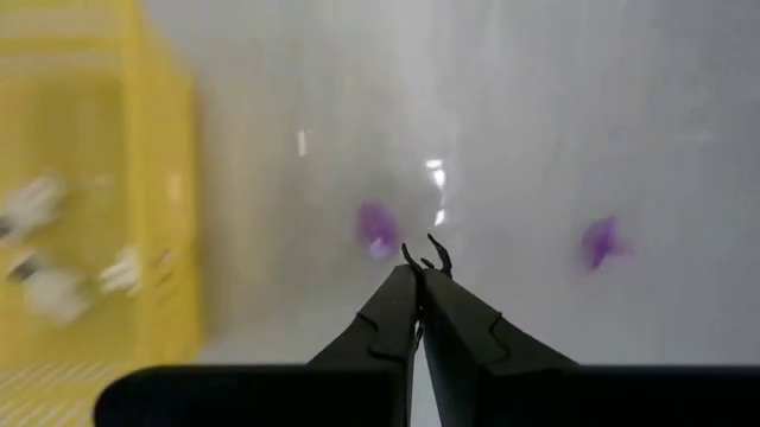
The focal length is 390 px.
Physically, the small purple trinket @ (378, 227) is about 25mm in length.
For the small purple trinket @ (378, 227), the width is 16mm.
The small purple trinket @ (378, 227) sits 170mm from the camera.
